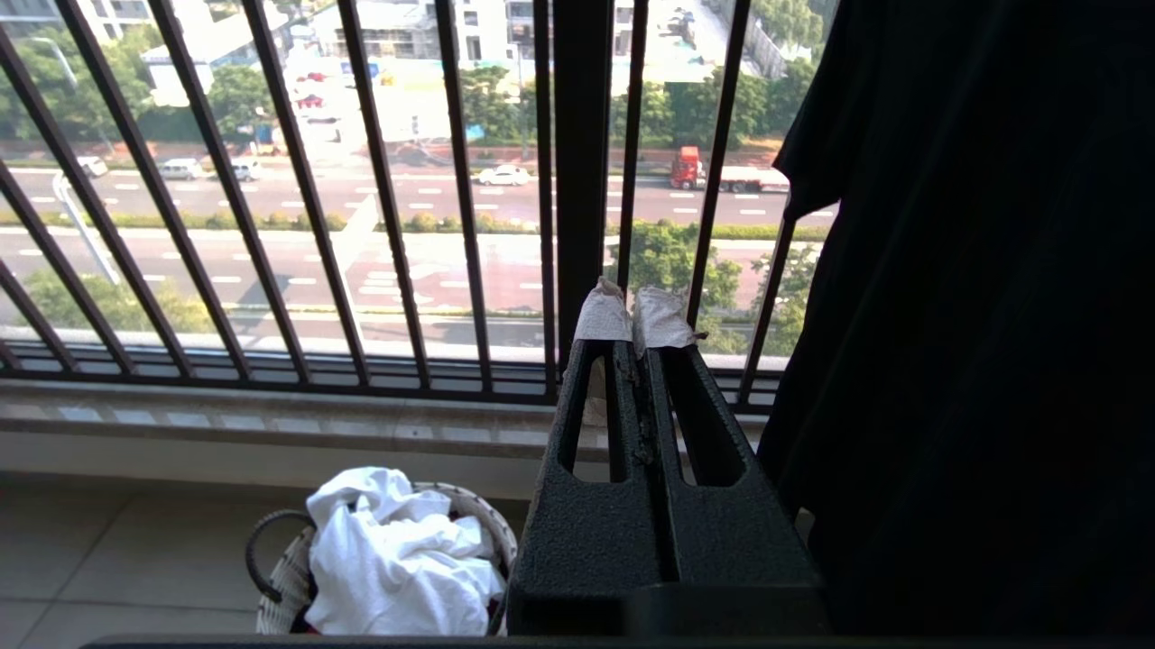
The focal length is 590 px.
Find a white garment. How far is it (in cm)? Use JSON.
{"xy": [407, 575], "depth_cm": 83.0}
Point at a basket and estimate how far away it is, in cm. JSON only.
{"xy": [286, 589], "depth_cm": 92.2}
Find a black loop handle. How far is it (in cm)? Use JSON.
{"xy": [294, 515], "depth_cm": 94.5}
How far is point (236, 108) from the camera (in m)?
0.893
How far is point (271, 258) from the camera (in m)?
1.081
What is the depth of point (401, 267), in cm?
103.9
